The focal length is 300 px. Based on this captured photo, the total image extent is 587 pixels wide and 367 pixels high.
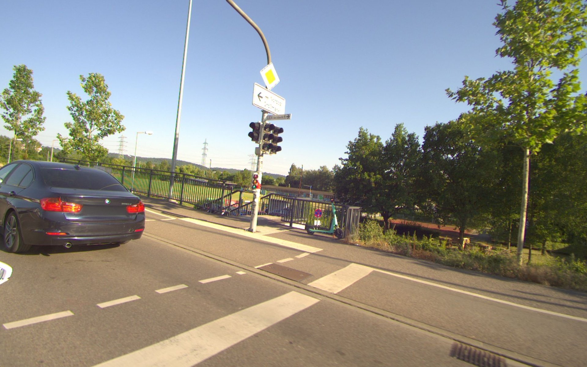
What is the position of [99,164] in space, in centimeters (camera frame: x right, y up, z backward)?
(-1106, 149, -1709)

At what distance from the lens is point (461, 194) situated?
3304 cm

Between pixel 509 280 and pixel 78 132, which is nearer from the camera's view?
pixel 509 280

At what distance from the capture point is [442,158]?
3013 centimetres

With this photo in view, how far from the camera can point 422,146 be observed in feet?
114

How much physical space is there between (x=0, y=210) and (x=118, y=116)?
18380 mm

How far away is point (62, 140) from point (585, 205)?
40.1 metres

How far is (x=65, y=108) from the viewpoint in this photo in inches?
750

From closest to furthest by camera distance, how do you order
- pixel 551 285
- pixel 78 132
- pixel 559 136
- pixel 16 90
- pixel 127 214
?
pixel 127 214 → pixel 551 285 → pixel 559 136 → pixel 78 132 → pixel 16 90

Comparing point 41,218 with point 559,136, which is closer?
point 41,218

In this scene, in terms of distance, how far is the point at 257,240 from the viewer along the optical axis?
26.0 feet

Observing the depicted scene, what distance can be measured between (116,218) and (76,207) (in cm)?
58

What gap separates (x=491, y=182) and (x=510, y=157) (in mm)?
3033

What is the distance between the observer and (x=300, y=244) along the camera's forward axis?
7957mm

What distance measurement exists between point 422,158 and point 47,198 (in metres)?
36.2

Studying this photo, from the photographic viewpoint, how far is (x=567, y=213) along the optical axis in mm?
25367

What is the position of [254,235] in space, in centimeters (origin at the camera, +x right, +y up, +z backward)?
(-116, -119, -865)

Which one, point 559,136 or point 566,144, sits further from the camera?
point 566,144

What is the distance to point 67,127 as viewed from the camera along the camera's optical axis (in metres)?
18.8

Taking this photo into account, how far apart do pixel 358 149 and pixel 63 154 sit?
93.9ft

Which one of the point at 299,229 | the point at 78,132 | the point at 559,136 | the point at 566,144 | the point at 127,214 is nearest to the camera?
the point at 127,214

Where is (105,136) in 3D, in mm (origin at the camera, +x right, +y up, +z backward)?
(-13150, 3667, -20951)

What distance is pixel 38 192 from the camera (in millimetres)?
4565
